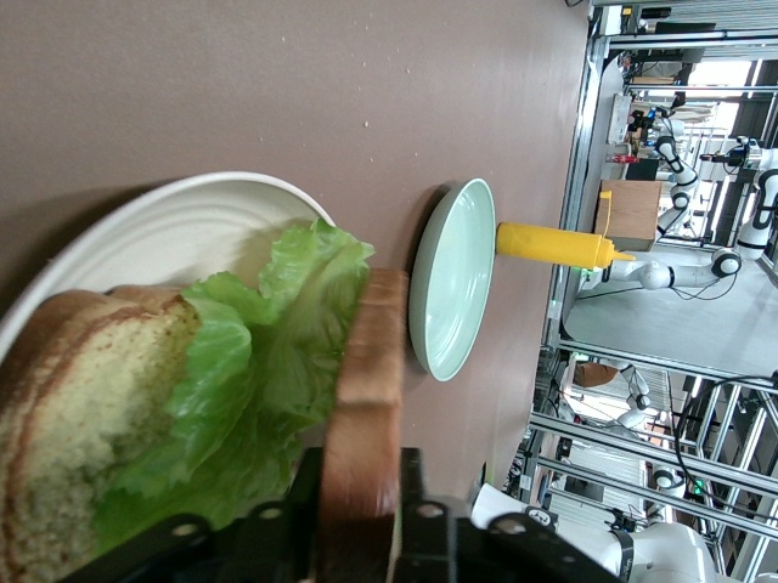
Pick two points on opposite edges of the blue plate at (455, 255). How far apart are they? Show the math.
Physical size ≈ 18.7 cm
Opposite edges: (431, 375), (470, 182)
Size in the image = √((470 - 431)² + (375 - 182)²) = 197 px
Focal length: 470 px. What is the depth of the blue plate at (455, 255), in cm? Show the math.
Depth = focal length × physical size / size in the image = 470 × 18.7 / 197 = 44.6 cm
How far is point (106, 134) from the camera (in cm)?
15.7
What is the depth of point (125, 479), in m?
0.153
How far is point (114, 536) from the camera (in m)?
0.152
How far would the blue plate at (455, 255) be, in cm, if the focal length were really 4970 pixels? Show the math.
Depth = focal length × physical size / size in the image = 4970 × 18.7 / 197 = 471.8 cm
